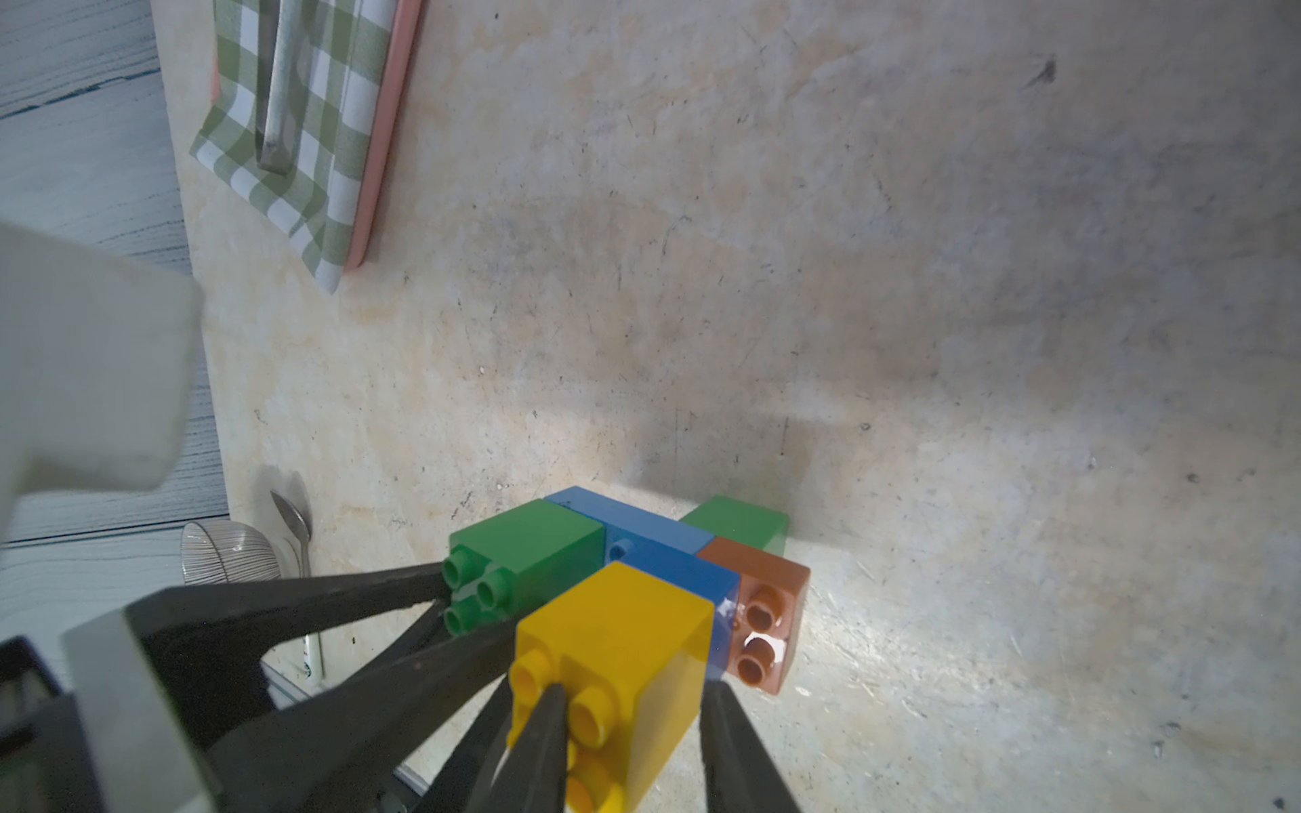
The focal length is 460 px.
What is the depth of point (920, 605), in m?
0.161
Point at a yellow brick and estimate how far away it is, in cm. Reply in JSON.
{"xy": [616, 639], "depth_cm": 9.2}
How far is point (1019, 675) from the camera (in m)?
0.149
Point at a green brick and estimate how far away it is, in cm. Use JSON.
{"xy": [535, 549], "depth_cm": 12.5}
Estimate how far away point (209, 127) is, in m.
0.363
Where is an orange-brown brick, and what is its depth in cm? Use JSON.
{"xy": [774, 580], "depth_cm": 12.1}
